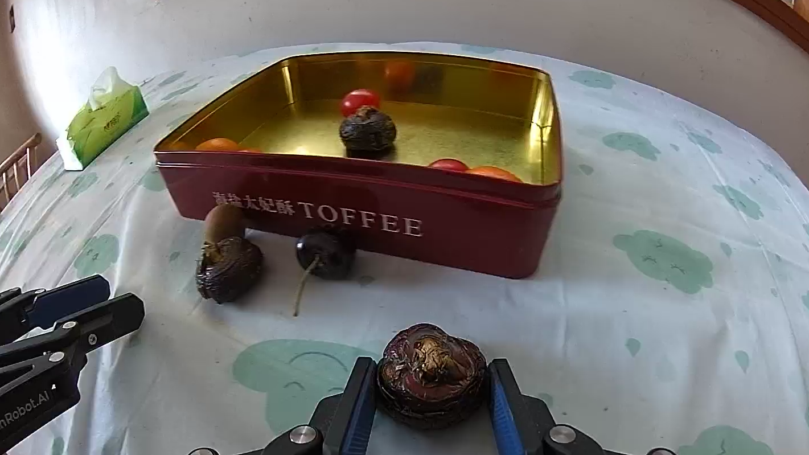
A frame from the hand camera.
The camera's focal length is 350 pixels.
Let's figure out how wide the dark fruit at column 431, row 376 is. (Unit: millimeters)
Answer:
Probably around 36 mm.
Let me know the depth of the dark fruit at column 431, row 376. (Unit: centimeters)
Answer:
I'd say 10.4 cm.
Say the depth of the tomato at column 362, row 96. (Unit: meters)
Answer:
Maybe 0.237 m.
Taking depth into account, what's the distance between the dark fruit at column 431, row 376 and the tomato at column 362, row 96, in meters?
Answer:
0.221 m or so.
